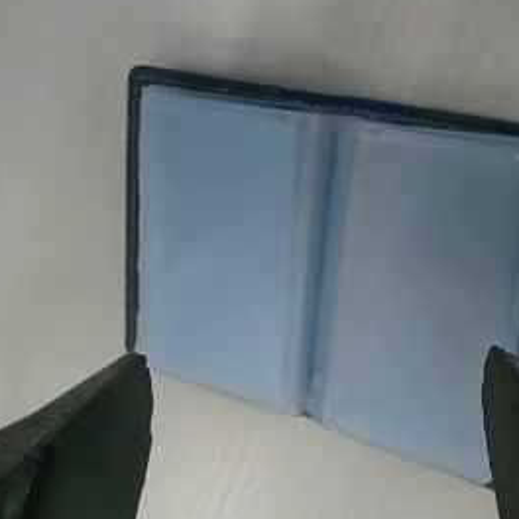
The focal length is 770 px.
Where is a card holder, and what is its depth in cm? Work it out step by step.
Pixel: (335, 252)
Edges: (353, 436), (405, 107)
Span in pixels = √((405 − 353)² + (436 − 107)²) = 333 px
Actual span ≈ 9.9 cm
Depth = focal length × actual span ÷ span in pixels = 770 × 9.9 ÷ 333 = 22.9 cm
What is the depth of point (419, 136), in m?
0.20
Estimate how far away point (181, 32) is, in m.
0.25
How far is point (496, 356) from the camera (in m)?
0.14
